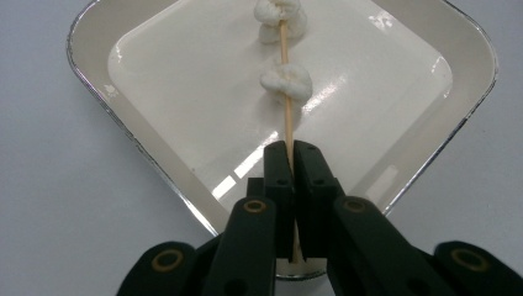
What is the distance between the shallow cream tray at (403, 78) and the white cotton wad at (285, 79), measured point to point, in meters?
0.075 m

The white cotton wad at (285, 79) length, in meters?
0.018 m

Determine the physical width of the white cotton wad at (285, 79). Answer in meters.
0.012 m

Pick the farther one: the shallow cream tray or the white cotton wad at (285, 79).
the shallow cream tray

